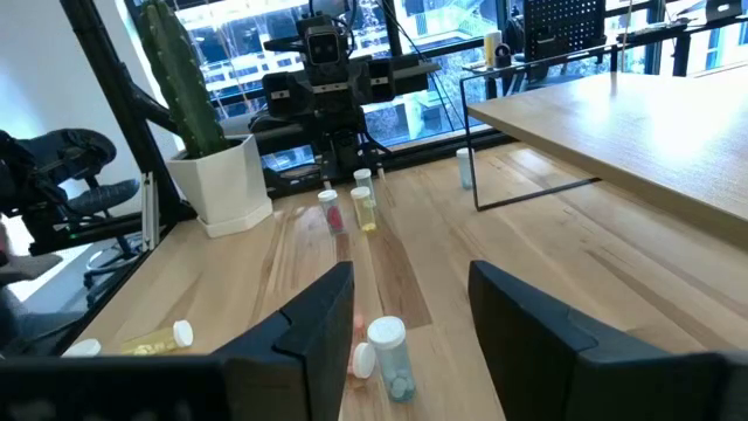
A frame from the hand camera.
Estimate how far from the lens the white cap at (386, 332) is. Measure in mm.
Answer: 261mm from the camera.
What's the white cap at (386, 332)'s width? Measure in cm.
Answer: I'd estimate 2.6cm.
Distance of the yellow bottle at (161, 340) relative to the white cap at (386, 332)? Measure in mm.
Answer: It's about 276mm.
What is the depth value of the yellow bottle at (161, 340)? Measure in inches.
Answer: It's roughly 15.6in from the lens.
